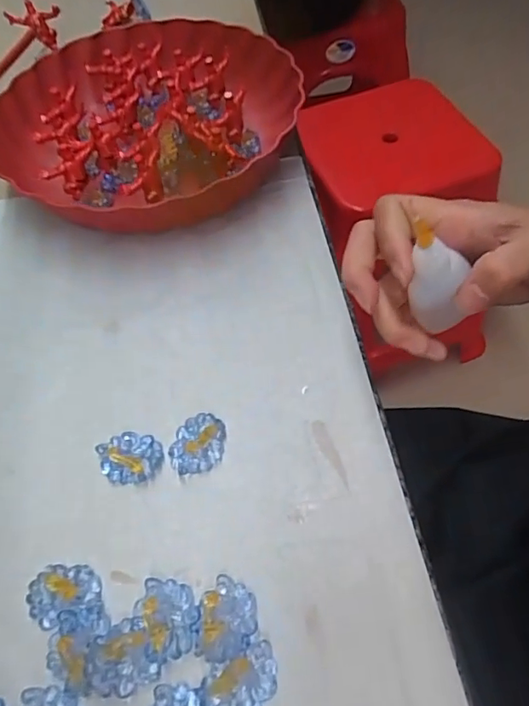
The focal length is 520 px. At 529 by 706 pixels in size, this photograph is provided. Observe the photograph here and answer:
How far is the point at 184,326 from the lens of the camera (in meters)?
0.353

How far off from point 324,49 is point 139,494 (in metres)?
1.017

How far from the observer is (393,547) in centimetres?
26.5

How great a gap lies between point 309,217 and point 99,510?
0.254 m

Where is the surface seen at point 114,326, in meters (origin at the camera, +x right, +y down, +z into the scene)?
(-0.101, -0.018, 0.366)

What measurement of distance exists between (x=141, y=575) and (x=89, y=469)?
7.0cm

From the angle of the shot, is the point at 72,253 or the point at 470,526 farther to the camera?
the point at 72,253

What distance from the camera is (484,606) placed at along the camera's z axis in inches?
12.39

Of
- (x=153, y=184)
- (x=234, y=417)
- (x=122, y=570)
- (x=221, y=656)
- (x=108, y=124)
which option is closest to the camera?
(x=221, y=656)

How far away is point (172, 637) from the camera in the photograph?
0.242 m

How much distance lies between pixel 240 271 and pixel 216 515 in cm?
17.0

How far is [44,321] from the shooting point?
1.260 feet

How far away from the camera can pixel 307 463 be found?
11.65 inches

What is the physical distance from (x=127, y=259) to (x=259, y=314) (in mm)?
113

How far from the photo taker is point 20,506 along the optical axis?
30.5cm

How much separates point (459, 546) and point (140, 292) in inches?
11.17

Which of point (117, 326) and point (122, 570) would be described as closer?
point (122, 570)

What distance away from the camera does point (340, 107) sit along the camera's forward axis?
896 millimetres

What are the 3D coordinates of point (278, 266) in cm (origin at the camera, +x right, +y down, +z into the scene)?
(1.1, -6.1, 37.3)

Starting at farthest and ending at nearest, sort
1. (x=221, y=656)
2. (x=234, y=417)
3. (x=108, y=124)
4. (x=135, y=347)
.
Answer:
(x=108, y=124) > (x=135, y=347) > (x=234, y=417) > (x=221, y=656)

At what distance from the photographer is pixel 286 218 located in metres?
0.404

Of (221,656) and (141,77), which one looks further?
(141,77)

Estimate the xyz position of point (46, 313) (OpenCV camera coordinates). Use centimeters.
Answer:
(-15.4, -2.8, 38.7)
